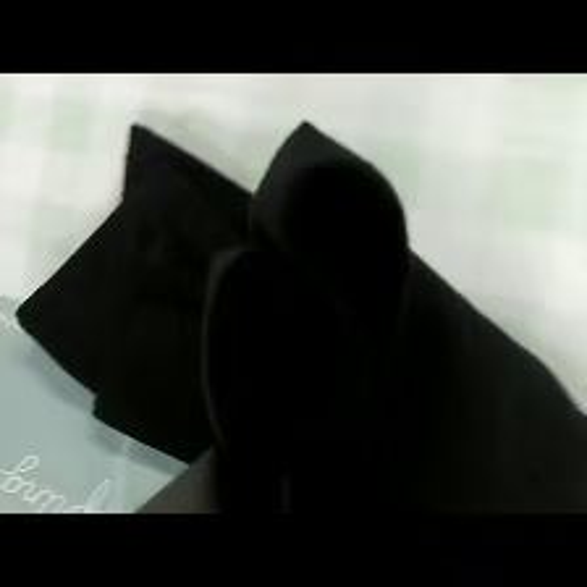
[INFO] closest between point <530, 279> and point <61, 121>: point <530, 279>
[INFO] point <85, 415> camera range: 0.436 m
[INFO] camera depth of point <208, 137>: 0.413 m
